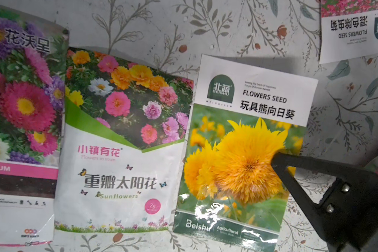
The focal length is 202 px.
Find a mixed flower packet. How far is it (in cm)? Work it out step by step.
Location: (122, 147)
Edge pixels: (116, 231), (130, 65)
Span in the image = sqrt((130 - 116)^2 + (231 - 65)^2) = 167 px
Real span: about 14.8 cm
Depth = focal length * real span / span in the image = 202 * 14.8 / 167 = 17.9 cm
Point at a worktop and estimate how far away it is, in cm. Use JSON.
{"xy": [231, 19], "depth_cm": 18.9}
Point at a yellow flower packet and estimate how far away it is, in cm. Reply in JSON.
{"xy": [241, 159], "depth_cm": 20.4}
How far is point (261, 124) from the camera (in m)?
0.20
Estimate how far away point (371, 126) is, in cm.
27.3
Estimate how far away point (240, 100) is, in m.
0.20
